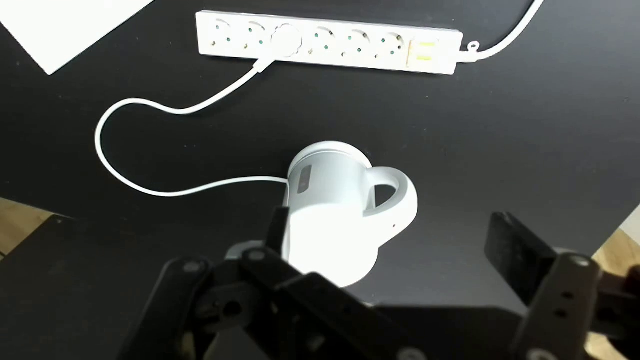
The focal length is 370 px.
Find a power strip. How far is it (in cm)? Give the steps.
Position in the image: (236, 35)
Edges: (197, 32), (459, 52)
Size in pixels = √((459 − 197)² + (52 − 32)²) = 263 px
True size ≈ 32.5 cm
Distance from the camera = focal length × true size ÷ size in pixels = 370 × 32.5 ÷ 263 = 45.7 cm
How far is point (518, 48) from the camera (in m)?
0.475
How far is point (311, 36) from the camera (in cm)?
45.6
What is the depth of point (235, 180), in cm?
58.9
